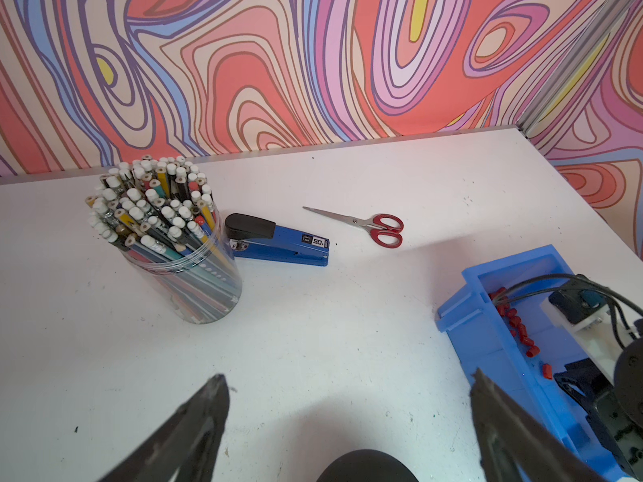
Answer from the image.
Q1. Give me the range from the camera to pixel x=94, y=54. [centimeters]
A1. 37.7 centimeters

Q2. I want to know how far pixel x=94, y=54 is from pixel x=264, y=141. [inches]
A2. 9.9 inches

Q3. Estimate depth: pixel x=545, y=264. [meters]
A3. 0.343 meters

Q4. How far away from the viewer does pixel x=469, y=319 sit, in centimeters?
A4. 32.1 centimeters

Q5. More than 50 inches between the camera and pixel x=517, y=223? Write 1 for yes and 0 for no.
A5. 0

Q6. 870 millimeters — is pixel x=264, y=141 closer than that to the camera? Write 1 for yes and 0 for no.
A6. 1

